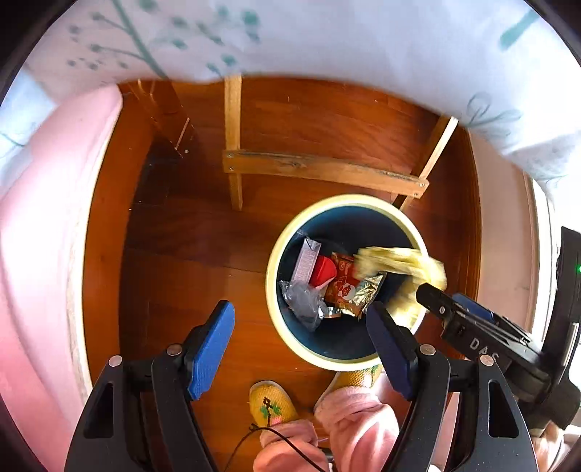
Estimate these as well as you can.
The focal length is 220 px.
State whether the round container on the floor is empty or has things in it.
The round container has several things in it.
What's the distance to pixel (254, 288) from the camera position?
53.2 cm.
Distance, the point located at (307, 258) to the bin located at (312, 354)?
21.6 cm.
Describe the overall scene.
A black gripper with blue fingertips is held over a round, dark-lined container on a reddish-brown wood floor. Pale patterned fabric hangs across the top, with pink fabric on the left. A person's feet in yellow patterned footwear and pink trousers show at the bottom.
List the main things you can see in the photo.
There is a round container with wrappers and other small items in it, a black gripper with blue fingertips, wooden bars, patterned fabric, a wood floor, and a person's feet in yellow footwear.
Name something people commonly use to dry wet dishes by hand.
A dish towel
